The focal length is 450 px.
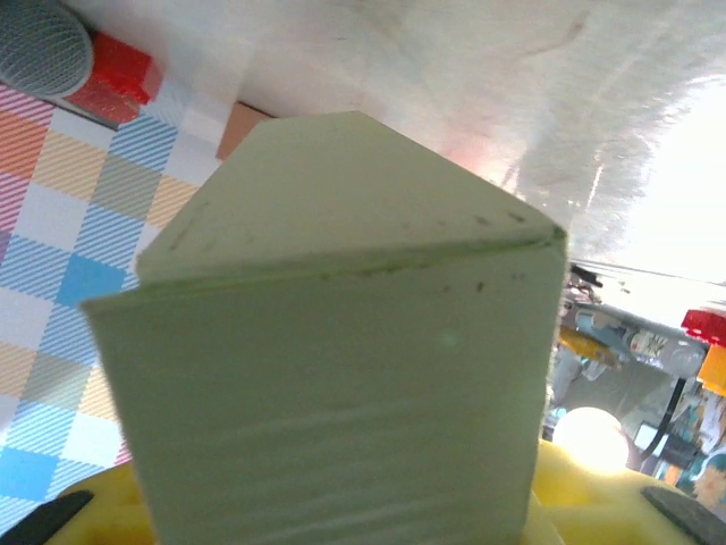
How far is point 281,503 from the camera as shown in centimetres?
4.8

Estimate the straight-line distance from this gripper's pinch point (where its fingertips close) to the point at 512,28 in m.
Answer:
0.10

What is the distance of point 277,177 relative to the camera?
0.07 meters

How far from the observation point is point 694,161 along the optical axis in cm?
13.7

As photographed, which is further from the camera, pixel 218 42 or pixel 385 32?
pixel 218 42

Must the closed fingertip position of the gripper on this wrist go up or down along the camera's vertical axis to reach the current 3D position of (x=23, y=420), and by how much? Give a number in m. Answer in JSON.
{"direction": "down", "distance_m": 0.211}

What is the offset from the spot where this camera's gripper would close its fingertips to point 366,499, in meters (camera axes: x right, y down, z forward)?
(0.000, -0.010, -0.043)

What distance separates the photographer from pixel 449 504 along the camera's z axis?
52 millimetres

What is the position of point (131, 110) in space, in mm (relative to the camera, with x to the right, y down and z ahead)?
(-210, -151, 409)

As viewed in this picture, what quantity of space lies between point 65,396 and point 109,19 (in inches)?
28.35

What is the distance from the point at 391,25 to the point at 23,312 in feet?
2.68

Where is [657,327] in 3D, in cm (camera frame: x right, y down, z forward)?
(51.0, 9.1, 75.1)

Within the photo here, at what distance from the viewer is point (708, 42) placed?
0.09m

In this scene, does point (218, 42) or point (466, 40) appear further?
point (218, 42)

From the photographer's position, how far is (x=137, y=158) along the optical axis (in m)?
0.72

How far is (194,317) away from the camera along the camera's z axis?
0.127 ft

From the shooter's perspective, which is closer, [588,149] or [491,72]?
[491,72]

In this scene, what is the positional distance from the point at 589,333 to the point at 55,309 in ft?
3.25

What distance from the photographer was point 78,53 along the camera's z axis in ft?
0.81

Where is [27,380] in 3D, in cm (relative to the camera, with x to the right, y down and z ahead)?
(-54.8, 17.7, 73.3)

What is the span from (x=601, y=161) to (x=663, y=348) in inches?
29.09

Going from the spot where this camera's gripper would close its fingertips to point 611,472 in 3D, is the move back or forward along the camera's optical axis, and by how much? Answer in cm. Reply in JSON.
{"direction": "back", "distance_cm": 2.9}

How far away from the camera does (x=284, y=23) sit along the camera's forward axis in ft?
0.51

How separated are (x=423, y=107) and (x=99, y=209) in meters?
0.70

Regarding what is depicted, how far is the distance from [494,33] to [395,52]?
4.1cm

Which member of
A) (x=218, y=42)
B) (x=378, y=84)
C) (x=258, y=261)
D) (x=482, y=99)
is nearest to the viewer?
(x=258, y=261)

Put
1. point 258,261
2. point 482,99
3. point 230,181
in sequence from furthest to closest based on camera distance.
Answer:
point 482,99 > point 230,181 > point 258,261
